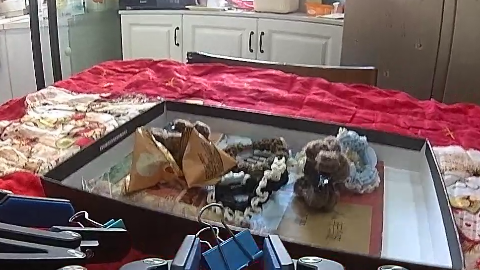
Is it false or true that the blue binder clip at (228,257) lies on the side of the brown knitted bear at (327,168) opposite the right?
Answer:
true
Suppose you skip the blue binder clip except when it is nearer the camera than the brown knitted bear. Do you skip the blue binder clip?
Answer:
no
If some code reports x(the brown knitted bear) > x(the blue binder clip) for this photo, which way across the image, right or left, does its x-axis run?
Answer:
right
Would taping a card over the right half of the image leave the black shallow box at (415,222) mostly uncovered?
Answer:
no
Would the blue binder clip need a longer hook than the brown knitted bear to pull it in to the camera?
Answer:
no
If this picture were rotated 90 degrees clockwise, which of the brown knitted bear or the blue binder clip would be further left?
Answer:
the blue binder clip
